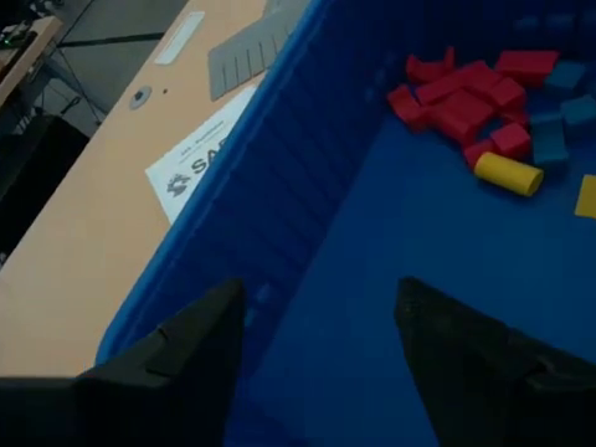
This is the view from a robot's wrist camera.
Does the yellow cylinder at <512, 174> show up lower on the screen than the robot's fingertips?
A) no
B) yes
A
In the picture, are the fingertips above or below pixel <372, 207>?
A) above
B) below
B
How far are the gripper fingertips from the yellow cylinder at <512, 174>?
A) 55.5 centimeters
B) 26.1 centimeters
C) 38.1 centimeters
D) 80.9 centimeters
C
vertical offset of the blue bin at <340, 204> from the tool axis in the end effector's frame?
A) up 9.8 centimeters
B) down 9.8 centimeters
B
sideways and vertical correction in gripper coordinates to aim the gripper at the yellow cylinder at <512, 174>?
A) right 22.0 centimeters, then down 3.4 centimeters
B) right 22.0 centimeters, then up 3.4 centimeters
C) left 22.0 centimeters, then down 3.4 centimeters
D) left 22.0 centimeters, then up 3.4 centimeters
A
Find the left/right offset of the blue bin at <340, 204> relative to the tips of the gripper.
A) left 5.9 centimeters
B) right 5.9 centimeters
B
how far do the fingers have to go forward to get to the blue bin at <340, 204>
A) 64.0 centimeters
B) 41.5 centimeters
B
